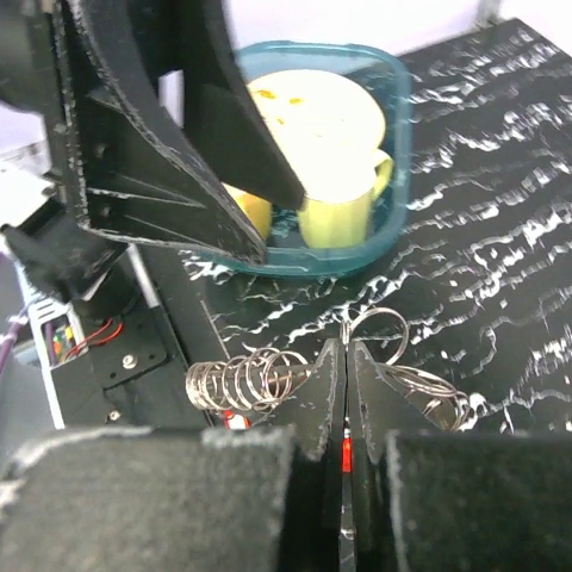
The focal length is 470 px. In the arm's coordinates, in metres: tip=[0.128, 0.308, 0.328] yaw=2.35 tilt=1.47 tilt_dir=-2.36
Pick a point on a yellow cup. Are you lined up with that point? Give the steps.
Yellow cup: at (342, 197)
Where the gripper would land if it went straight down: (354, 515)
Error right in the picture ≈ -0.007 m
Error up in the picture ≈ 0.257 m
Picture right, in the arm's axes = (cos(yaw), sin(yaw)) = (cos(2.35), sin(2.35)) = (-0.703, 0.711)
Picture up, in the arm's axes = (-sin(yaw), cos(yaw)) = (-0.711, -0.703)
Move = error right · picture right + error up · picture up = -0.007 · (-0.703, 0.711) + 0.257 · (-0.711, -0.703) = (-0.178, -0.186) m
New position = tip + move = (0.128, 0.308) + (-0.178, -0.186) = (-0.050, 0.122) m
Distance to move = √((-0.178)² + (-0.186)²) = 0.257 m
Lined up (within 0.02 m)? 0.257 ≥ 0.02, so no
